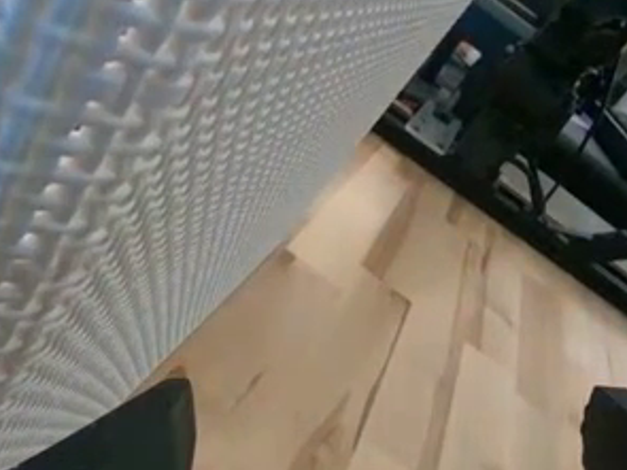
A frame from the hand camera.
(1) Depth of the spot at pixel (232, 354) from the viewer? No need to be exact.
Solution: 27 cm from the camera.
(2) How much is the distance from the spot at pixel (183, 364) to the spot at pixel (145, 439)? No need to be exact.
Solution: About 17 cm apart.
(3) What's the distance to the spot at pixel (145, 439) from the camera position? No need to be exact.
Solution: 8 cm or so.
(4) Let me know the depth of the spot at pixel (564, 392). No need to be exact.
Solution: It's about 38 cm away.
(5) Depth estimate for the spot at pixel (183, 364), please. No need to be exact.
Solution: 25 cm from the camera.
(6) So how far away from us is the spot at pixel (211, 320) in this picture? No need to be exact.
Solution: Looks like 28 cm.
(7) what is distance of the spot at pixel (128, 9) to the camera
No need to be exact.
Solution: About 7 cm from the camera.
